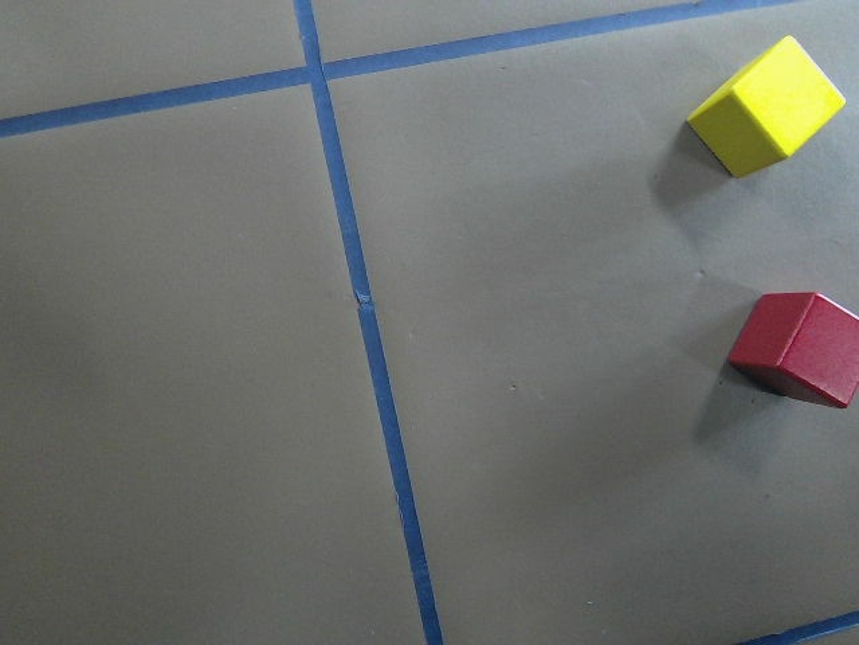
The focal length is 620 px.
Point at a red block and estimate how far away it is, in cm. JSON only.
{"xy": [797, 343], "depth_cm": 34.4}
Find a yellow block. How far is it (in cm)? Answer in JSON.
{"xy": [780, 100], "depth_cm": 33.7}
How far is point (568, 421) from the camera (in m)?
0.38
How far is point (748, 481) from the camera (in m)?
0.39
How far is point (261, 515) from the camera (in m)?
0.37
